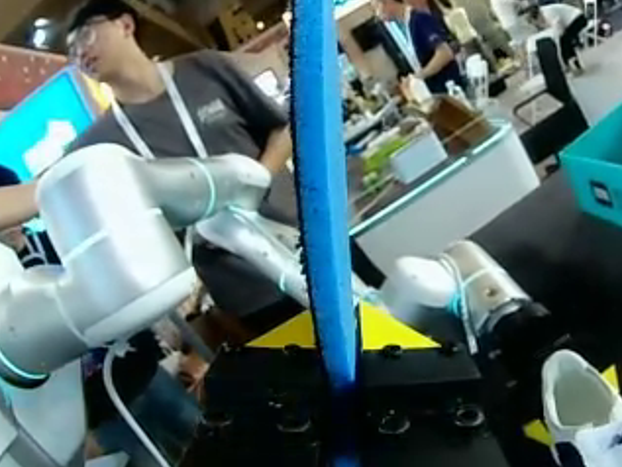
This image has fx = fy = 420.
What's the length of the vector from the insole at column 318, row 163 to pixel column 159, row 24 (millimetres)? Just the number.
6607
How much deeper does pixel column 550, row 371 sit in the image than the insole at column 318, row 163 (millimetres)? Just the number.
287
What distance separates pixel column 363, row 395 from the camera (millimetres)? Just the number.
84
